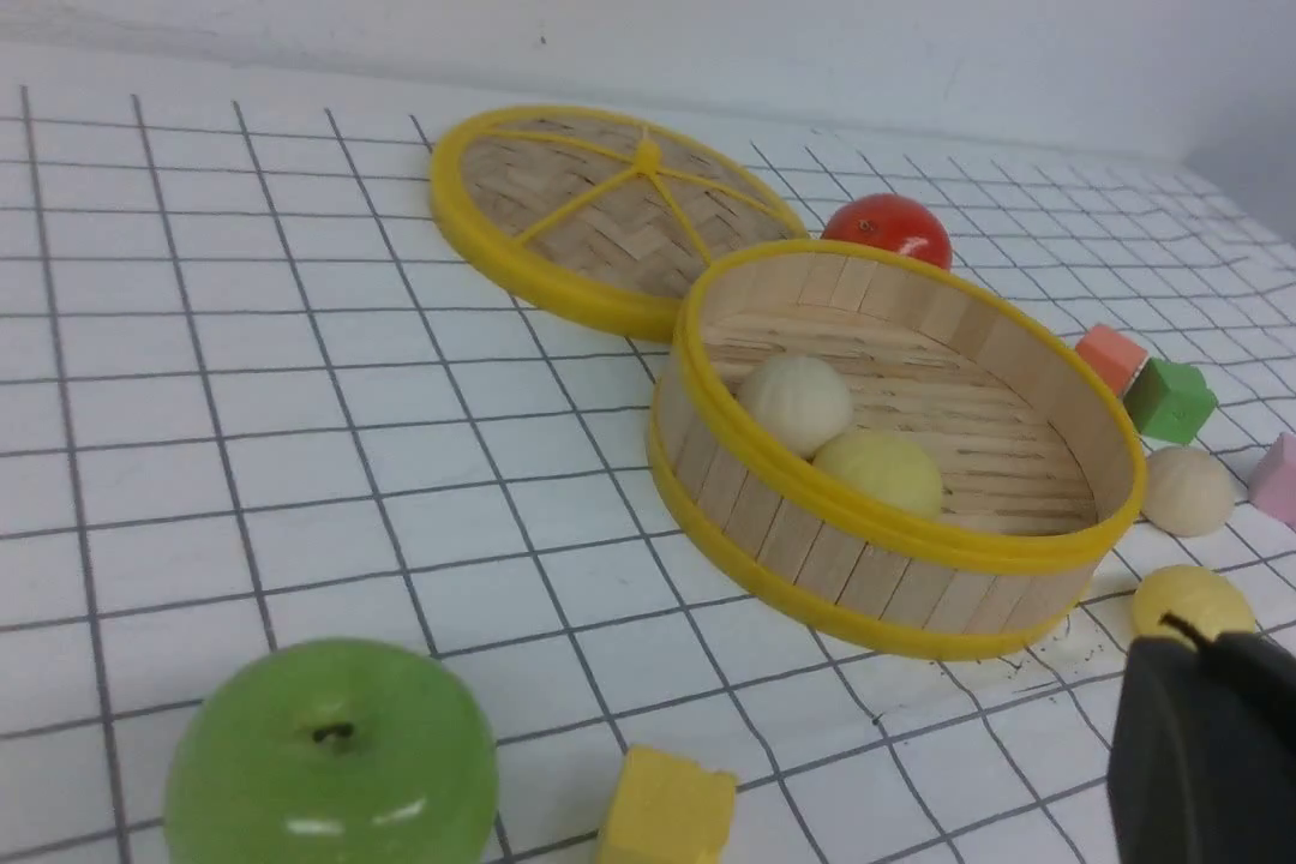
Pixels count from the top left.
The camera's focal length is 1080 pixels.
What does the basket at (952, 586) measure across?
7.5in.

